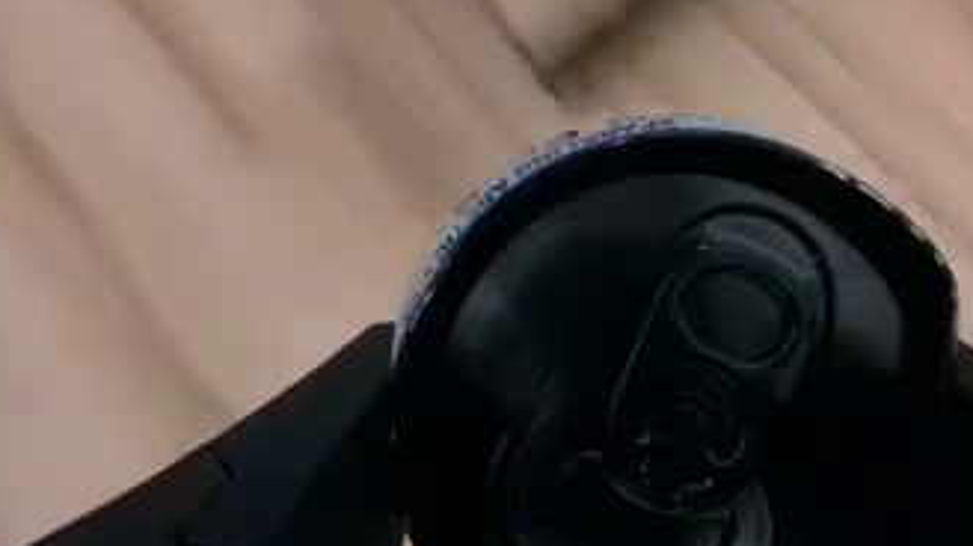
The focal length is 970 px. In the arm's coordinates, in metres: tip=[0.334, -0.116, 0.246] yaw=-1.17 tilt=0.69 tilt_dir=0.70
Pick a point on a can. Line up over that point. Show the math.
Can: at (674, 410)
Where the gripper would land: (661, 358)
Error right in the image ≈ 0.004 m
Error up in the image ≈ -0.007 m
Image right, in the arm's axes = (cos(yaw), sin(yaw)) = (cos(-1.17), sin(-1.17)) = (0.390, -0.921)
Image up, in the arm's axes = (-sin(yaw), cos(yaw)) = (0.921, 0.390)
Move = error right × image right + error up × image up = 0.004 × (0.390, -0.921) + (-0.007) × (0.921, 0.390) = (-0.005, -0.006) m
Target = tip + move = (0.334, -0.116) + (-0.005, -0.006) = (0.329, -0.122) m
Distance to move = √((-0.005)² + (-0.006)²) = 0.008 m
Already lined up (within 0.02 m)? 0.008 < 0.02, so yes
